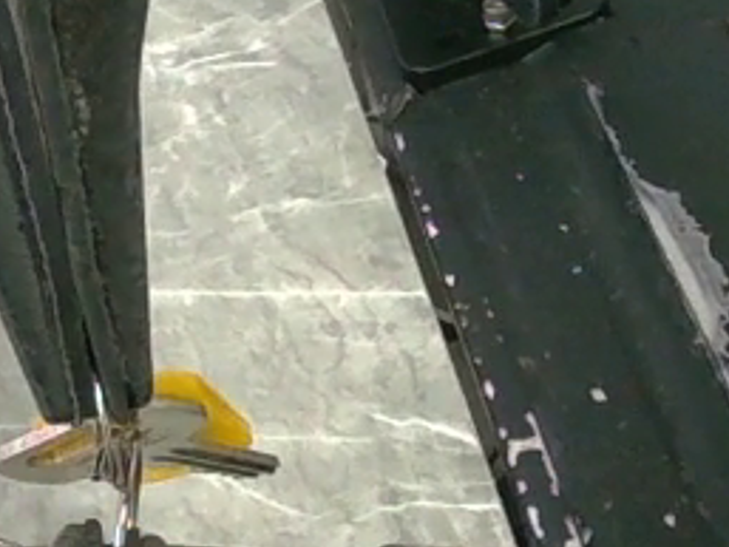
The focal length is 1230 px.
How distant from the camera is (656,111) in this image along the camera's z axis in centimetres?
40.1

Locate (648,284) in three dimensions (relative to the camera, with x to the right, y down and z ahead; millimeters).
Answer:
(79, 4, 368)

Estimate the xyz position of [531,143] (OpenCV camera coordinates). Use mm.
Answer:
(51, -40, 405)

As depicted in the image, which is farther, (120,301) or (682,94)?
(682,94)

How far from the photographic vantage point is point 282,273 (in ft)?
1.31

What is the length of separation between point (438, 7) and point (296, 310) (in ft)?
0.40

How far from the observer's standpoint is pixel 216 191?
424 mm

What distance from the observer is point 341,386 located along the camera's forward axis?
370 millimetres

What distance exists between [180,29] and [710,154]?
201 millimetres

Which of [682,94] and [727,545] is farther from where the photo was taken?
[682,94]

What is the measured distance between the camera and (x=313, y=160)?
16.69 inches

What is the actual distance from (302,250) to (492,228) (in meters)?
0.06

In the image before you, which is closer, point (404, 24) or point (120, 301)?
point (120, 301)

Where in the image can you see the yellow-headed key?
(191,418)

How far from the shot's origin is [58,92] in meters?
0.10

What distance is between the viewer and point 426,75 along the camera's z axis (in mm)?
424

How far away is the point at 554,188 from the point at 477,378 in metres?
0.07

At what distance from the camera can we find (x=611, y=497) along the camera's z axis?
0.33 metres
